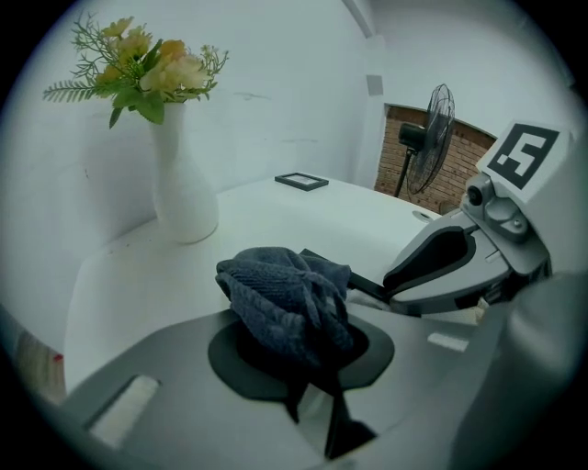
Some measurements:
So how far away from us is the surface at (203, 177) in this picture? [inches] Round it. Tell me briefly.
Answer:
7 in or so.
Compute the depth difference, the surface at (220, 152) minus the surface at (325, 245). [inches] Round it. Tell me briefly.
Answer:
Something like 5 in.
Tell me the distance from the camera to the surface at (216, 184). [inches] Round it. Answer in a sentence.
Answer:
The camera is 14 in from the surface at (216, 184).
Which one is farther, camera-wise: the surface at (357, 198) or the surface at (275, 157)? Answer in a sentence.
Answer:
The surface at (275, 157) sits farther back.
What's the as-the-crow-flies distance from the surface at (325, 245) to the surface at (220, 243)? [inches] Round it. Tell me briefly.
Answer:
Estimated: 6 in.
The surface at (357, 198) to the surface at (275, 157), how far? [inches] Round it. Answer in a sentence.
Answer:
That's roughly 13 in.
